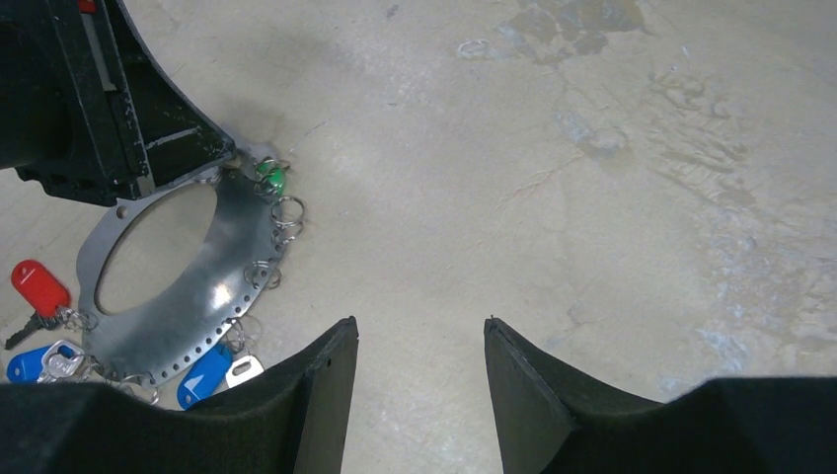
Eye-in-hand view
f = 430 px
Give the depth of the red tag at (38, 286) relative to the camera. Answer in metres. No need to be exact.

0.29 metres.

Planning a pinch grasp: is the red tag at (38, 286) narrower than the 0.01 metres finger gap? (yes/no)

No.

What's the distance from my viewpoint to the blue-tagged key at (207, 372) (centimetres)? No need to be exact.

28 centimetres.

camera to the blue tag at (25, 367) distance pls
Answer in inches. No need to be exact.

11 inches.

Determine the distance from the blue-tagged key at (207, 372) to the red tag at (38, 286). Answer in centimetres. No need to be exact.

14 centimetres.

